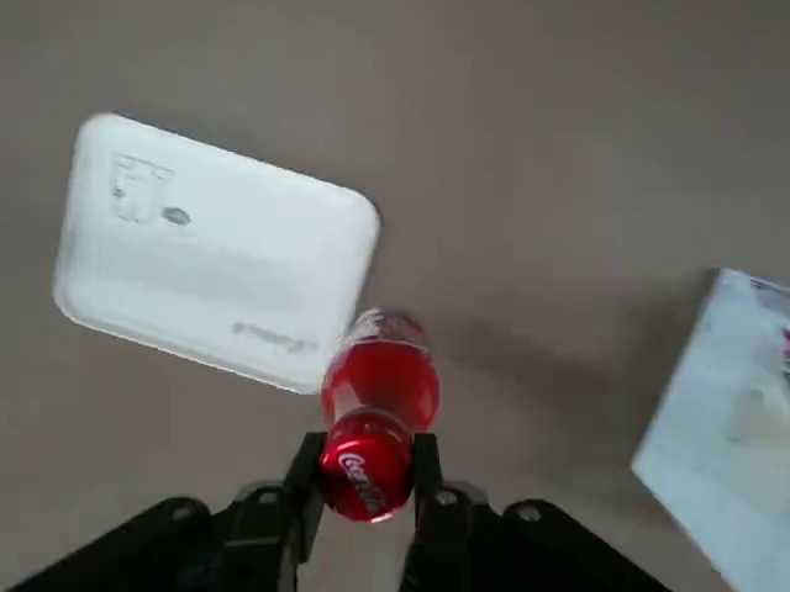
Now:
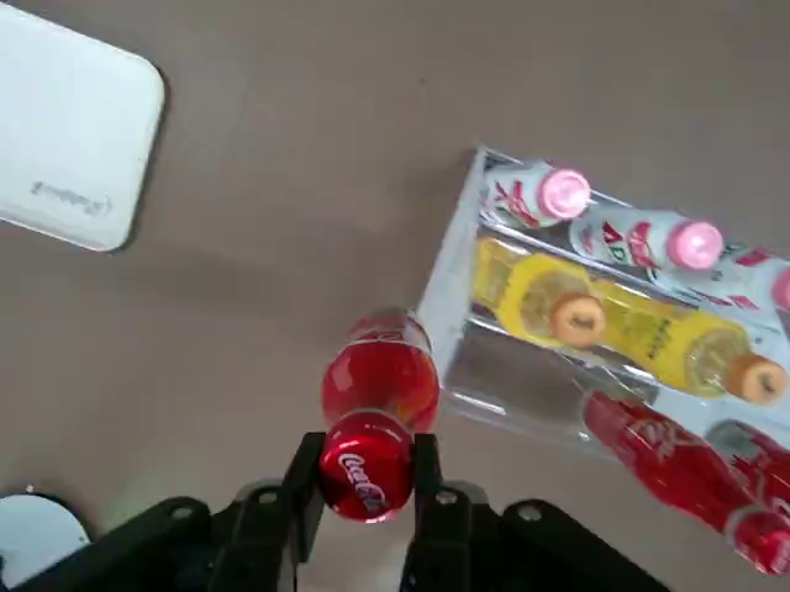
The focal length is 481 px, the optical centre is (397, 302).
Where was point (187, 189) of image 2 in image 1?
hidden
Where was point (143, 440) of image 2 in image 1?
[338, 577]
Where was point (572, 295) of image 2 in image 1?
out of view
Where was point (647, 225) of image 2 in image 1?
out of view
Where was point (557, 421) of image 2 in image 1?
out of view
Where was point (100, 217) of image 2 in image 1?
[304, 357]
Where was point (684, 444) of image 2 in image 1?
out of view
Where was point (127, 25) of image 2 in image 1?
[338, 160]
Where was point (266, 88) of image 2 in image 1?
[483, 217]
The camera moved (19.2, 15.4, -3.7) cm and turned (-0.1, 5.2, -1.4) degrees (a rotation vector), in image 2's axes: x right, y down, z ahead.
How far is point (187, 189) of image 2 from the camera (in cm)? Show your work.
In image 1: hidden, so can't triangulate
Estimated depth ≈ 55.0 cm
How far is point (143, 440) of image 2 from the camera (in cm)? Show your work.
In image 1: (338, 577)
Lens distortion: small
Without the rotation = (338, 577) rotated by (0.1, -5.2, 1.4) degrees = (286, 578)
Shift in x = 286 − 143 = 143 px
Pixels from centre = 286 − 397 = -111 px
Depth = (focal length × move right − pixels from centre × move ahead) / shift = (481 × 19.2 − (-111) × (-3.7)) / 143 = (9235.2 − 410.7) / 143 = 8824.5 / 143 = 61.7 cm
